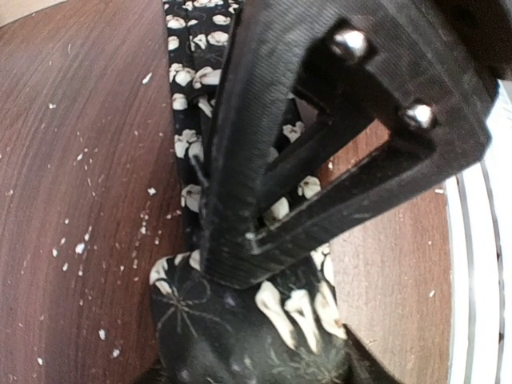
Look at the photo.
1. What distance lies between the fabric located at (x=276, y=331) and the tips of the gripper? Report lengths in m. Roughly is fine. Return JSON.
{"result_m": 0.03}
